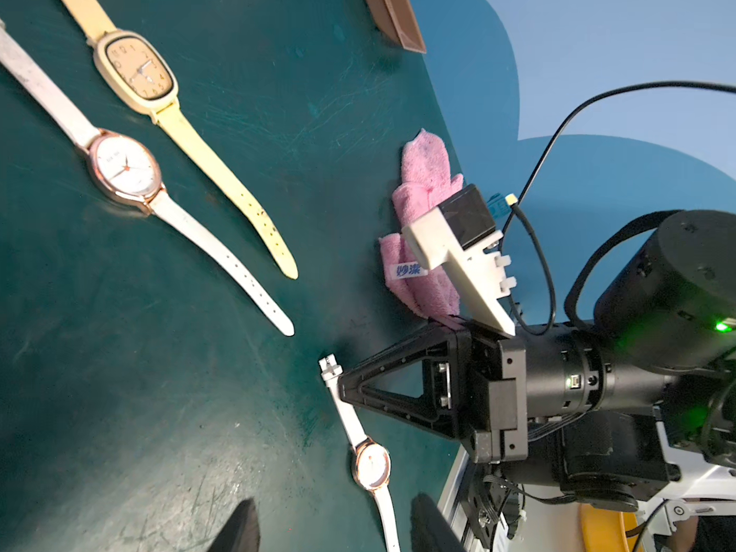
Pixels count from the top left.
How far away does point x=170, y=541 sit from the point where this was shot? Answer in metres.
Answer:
Roughly 0.135 metres
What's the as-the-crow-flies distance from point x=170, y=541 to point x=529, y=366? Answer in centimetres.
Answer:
Roughly 20.2 centimetres
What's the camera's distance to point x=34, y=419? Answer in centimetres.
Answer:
Roughly 11.2 centimetres
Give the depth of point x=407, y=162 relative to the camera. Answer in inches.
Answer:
Roughly 15.8 inches
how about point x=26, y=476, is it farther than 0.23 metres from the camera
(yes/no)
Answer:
No
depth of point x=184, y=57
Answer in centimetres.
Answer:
Roughly 20.5 centimetres
